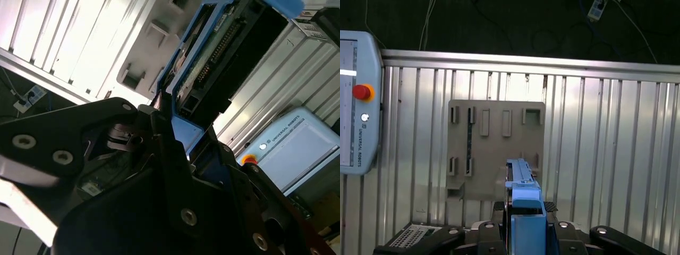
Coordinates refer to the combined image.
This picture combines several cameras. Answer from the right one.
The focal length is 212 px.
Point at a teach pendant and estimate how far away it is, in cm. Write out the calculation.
Location: (356, 106)
Edges: (361, 31), (361, 175)
Apparent span = 175 - 31 = 144 px
True span ≈ 29.3 cm
Depth = focal length × true span / apparent span = 212 × 29.3 / 144 = 43.1 cm
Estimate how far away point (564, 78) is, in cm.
45.7
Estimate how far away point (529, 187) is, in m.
0.15
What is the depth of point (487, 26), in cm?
127.0
